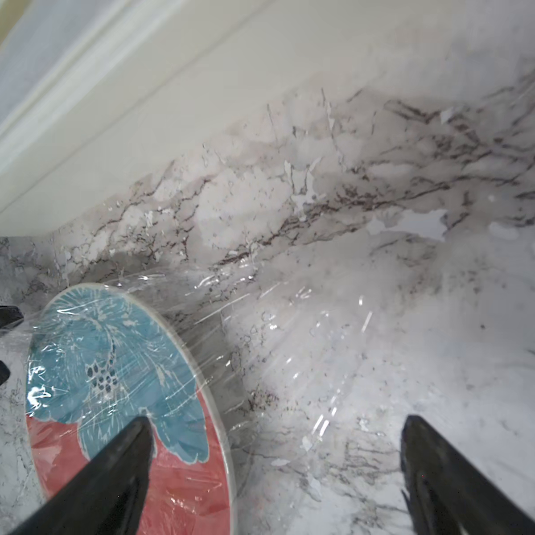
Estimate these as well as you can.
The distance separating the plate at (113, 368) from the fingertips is 171 mm.
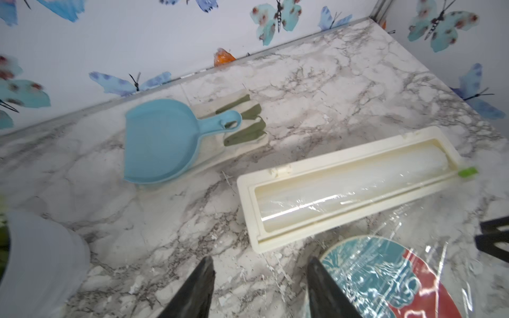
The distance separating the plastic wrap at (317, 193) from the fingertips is 165 mm.
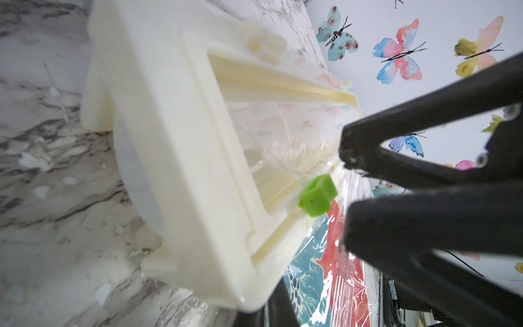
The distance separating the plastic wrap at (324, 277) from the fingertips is 160 mm.
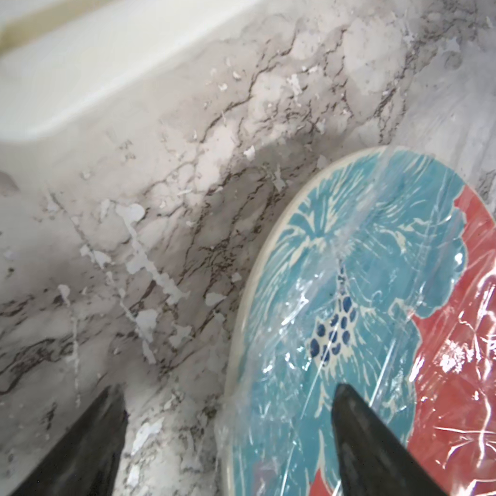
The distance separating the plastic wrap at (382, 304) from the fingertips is 114 mm.
